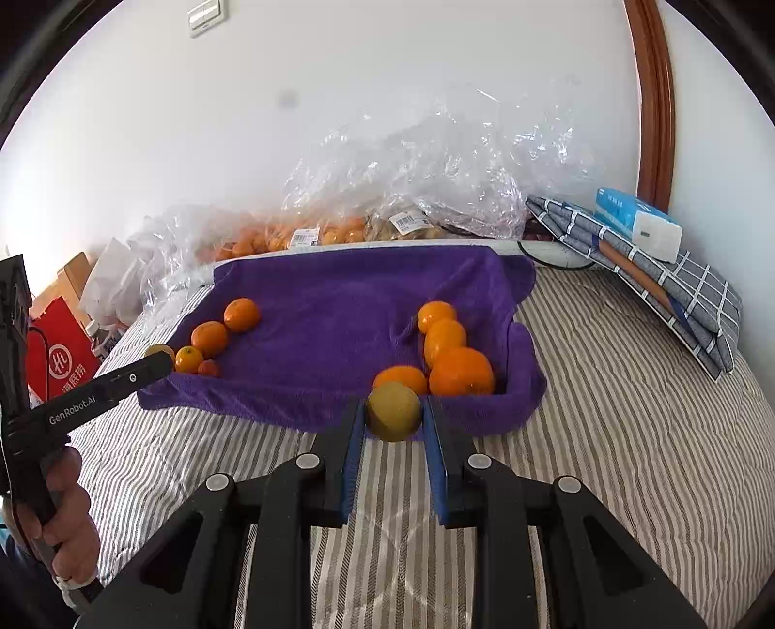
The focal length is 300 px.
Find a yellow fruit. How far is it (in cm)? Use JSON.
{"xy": [394, 410], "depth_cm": 11.6}
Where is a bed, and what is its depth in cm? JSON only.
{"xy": [606, 411], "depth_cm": 17.7}
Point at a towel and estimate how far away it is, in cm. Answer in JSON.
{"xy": [339, 291], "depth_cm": 32.5}
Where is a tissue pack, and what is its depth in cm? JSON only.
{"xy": [637, 223], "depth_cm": 25.9}
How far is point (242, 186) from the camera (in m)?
0.454
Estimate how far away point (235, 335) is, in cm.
29.1
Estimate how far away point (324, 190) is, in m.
0.433
